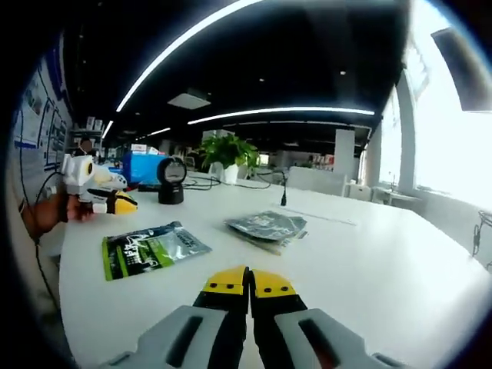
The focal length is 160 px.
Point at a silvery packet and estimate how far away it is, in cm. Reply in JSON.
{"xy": [267, 227], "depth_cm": 32.2}
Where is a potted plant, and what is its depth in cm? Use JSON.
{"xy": [229, 158], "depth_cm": 93.5}
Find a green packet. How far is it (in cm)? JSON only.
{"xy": [150, 248], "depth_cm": 18.4}
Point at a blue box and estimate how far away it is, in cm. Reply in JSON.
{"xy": [141, 167], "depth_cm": 62.3}
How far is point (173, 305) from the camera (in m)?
0.106
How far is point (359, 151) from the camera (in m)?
5.139
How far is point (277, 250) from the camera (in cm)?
24.6
